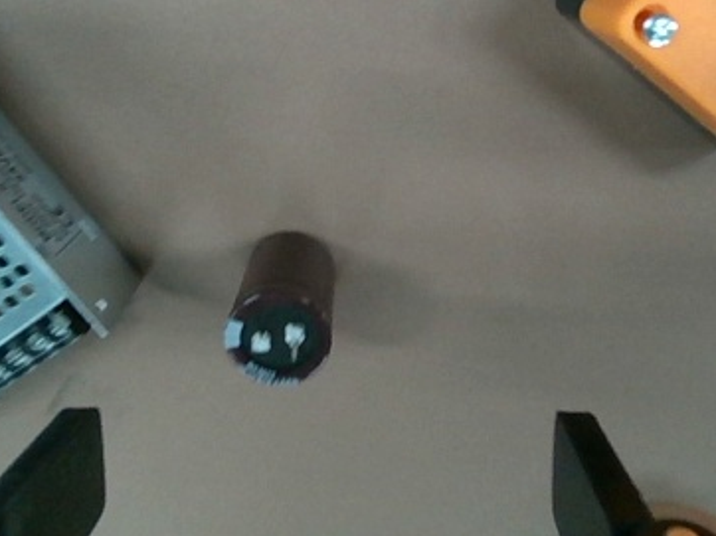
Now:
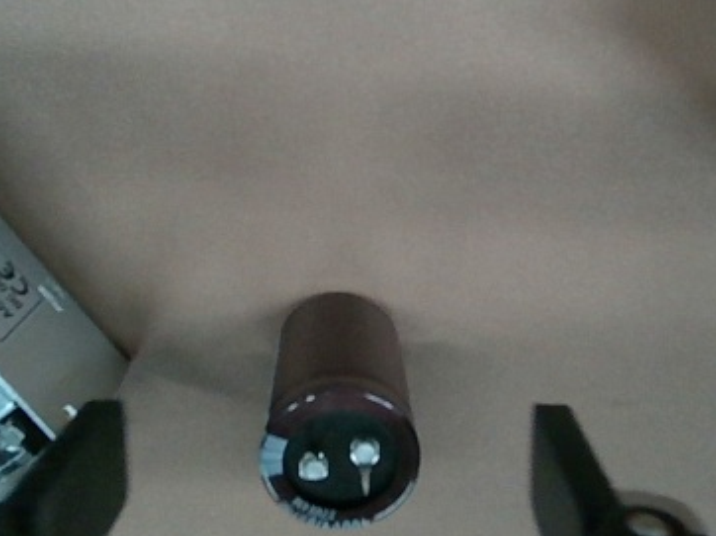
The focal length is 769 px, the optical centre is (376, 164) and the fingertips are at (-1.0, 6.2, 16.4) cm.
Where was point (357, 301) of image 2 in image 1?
[303, 238]
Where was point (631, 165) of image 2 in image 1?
[507, 143]
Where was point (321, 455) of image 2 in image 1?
[265, 334]
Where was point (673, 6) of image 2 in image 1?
[533, 30]
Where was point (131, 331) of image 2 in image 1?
[144, 254]
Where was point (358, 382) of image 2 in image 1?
[294, 288]
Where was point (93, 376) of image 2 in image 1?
[117, 284]
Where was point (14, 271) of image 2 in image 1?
[63, 210]
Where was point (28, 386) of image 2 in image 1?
[73, 287]
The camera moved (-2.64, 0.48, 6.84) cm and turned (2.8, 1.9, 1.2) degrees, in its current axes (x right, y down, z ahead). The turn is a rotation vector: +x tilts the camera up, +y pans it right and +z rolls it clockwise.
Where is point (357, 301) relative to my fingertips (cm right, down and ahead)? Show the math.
Same point in image 1: (303, 238)
Lens distortion: small
Without the rotation = (303, 238) rotated by (-2.8, -1.9, -1.2) degrees = (279, 278)
Disparity in x = 279 − 357 = -78 px
Pixels from centre = 279 − 376 = -97 px
Depth = (focal length × move right − pixels from centre × move ahead) ÷ disparity = (769 × (-2.64) − (-97) × 6.84) ÷ (-78) = (-2030.16 − (-663.48)) ÷ (-78) = -1366.68 ÷ (-78) = 17.5 cm
Right of the camera = (x − centre x) × depth ÷ focal length = (357 − 376) × 17.5 ÷ 769 = -0.4 cm
Down from the camera = (y − centre y) × depth ÷ focal length = (301 − 164) × 17.5 ÷ 769 = 3.1 cm
From the fingertips = (right, down, depth) − fingertips = (-0.4, 3.1, 17.5) − (-1.0, 6.2, 16.4) = (0.6, -3.1, 1.1) cm
Between the fingers? no
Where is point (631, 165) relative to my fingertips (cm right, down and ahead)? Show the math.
Same point in image 1: (507, 143)
Lens distortion: small
Without the rotation = (507, 143) rotated by (-2.8, -1.9, -1.2) degrees = (481, 178)
Disparity in x = 481 − 631 = -150 px
Pixels from centre = 481 − 376 = 105 px
Depth = (focal length × move right − pixels from centre × move ahead) ÷ disparity = (769 × (-2.64) − 105 × 6.84) ÷ (-150) = (-2030.16 − 718.2) ÷ (-150) = -2748.36 ÷ (-150) = 18.3 cm
Right of the camera = (x − centre x) × depth ÷ focal length = (631 − 376) × 18.3 ÷ 769 = 6.1 cm
Down from the camera = (y − centre y) × depth ÷ focal length = (165 − 164) × 18.3 ÷ 769 = 0.0 cm
From the fingertips = (right, down, depth) − fingertips = (6.1, 0.0, 18.3) − (-1.0, 6.2, 16.4) = (7.1, -6.2, 1.9) cm
Between the fingers? no
